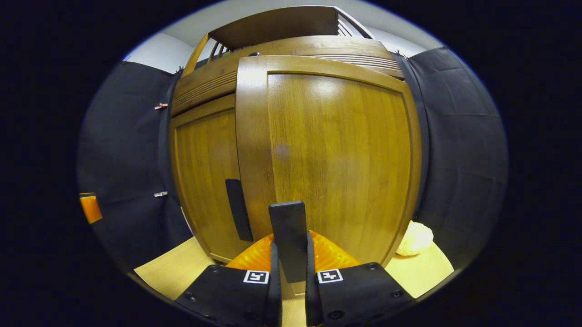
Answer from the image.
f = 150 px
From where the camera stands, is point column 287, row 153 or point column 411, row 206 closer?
point column 287, row 153
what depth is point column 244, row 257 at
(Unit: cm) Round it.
8
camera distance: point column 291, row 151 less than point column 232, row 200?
yep
